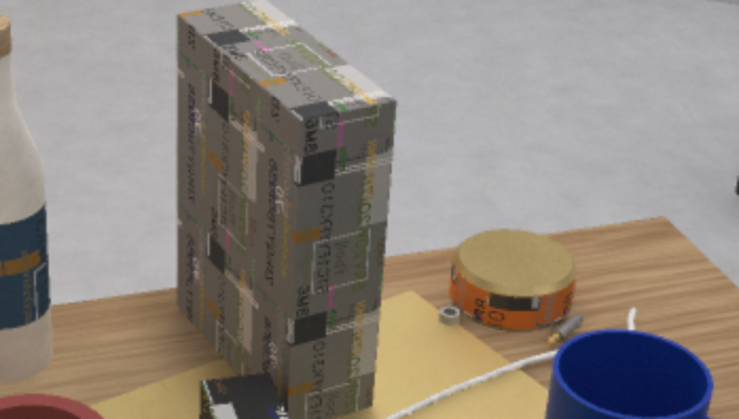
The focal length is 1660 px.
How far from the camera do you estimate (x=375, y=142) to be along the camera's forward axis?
3.053 ft

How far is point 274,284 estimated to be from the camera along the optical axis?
3.182ft

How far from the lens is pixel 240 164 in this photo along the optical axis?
97.6 cm

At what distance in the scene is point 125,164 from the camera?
9.059 feet

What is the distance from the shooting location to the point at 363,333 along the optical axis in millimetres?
994

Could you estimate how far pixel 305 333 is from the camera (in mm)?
970
